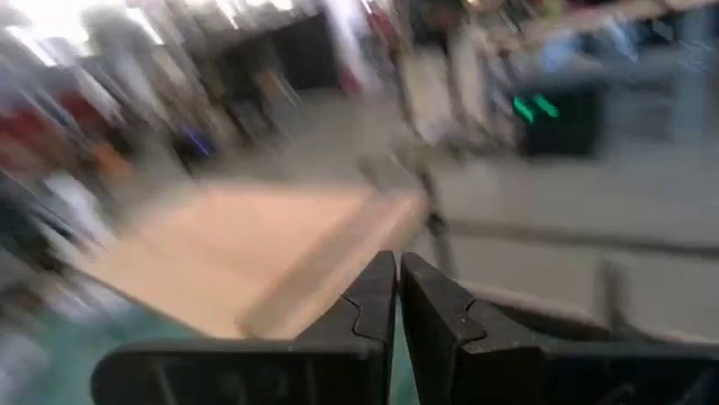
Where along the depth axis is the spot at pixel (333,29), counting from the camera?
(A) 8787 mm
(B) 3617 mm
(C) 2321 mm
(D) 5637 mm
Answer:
(B) 3617 mm
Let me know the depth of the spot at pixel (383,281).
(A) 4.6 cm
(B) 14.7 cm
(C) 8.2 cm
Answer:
(C) 8.2 cm
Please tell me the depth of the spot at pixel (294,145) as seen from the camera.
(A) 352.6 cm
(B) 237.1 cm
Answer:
(A) 352.6 cm
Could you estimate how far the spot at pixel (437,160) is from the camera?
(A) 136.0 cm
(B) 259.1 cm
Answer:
(B) 259.1 cm
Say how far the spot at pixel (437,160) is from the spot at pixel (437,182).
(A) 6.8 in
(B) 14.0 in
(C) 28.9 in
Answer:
(B) 14.0 in
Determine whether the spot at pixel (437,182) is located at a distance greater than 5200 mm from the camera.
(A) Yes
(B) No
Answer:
(B) No
